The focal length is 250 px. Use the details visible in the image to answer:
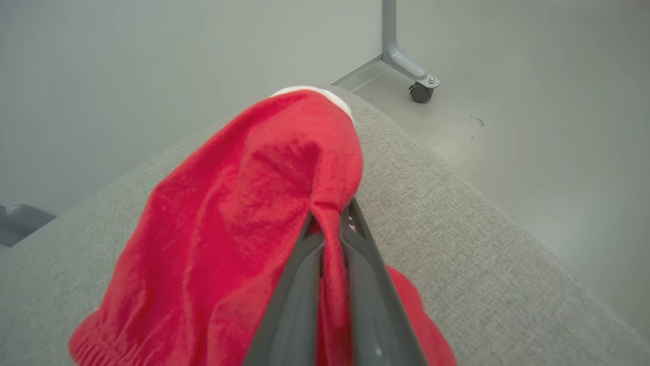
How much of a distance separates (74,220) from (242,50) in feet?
1.430

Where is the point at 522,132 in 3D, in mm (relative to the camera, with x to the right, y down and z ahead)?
(532, -133, 657)

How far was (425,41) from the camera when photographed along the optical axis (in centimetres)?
87.9

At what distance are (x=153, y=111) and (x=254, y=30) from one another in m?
0.267

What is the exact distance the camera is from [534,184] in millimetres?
550

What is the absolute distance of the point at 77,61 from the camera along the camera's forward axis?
38.9 centimetres

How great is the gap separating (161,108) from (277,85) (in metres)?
0.262

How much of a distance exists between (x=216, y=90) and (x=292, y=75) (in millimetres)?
190

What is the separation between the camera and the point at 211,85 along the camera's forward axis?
537mm

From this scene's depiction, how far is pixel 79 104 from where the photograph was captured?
16.80 inches

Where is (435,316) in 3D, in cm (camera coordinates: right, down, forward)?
(6.6, 7.9, 14.7)

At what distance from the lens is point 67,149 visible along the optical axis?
45.9cm

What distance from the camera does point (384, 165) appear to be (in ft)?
0.720

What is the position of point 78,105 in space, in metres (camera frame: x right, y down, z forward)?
(-0.435, -0.136, 0.428)

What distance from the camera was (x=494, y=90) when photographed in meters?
0.759

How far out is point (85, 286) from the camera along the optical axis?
0.187 metres

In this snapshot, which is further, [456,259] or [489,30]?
[489,30]

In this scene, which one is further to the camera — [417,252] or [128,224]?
[128,224]

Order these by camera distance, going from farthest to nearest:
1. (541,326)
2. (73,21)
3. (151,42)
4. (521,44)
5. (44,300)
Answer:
(521,44), (151,42), (73,21), (44,300), (541,326)

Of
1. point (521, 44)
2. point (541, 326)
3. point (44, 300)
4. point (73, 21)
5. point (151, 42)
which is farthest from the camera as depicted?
point (521, 44)

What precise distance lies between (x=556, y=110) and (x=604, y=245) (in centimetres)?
37.3

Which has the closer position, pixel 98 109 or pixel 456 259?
pixel 456 259

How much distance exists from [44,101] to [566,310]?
0.697m
